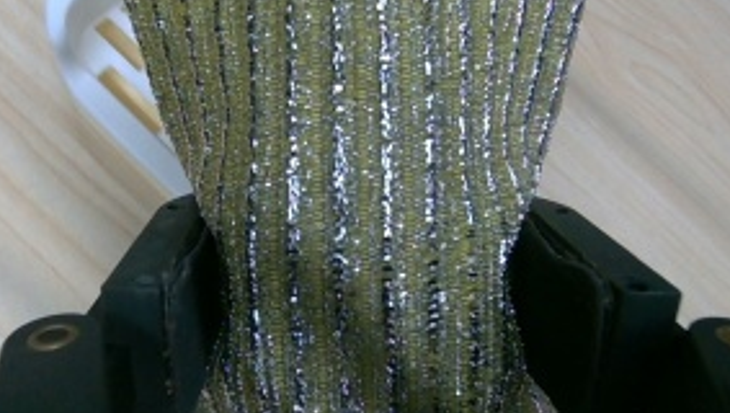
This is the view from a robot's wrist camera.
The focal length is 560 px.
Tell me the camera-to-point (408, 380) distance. Around 81 mm.
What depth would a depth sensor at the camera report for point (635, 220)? Around 193 mm.
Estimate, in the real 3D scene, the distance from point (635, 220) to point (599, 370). Around 134 mm.
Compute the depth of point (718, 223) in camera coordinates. Around 203 mm.
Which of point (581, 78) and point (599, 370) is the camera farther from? Point (581, 78).
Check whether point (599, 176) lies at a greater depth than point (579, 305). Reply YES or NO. YES.
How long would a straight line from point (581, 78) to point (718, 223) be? Around 68 mm.
